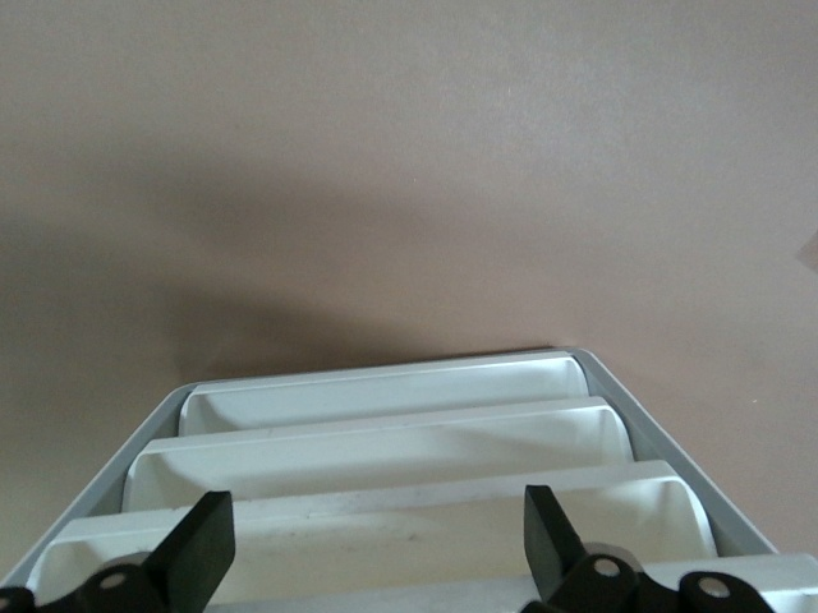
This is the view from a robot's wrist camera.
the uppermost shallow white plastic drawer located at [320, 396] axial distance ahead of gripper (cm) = 16.3
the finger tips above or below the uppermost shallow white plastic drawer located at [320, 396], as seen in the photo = below
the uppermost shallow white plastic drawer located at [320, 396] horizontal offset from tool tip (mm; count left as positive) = 51
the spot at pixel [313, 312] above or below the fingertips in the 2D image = above
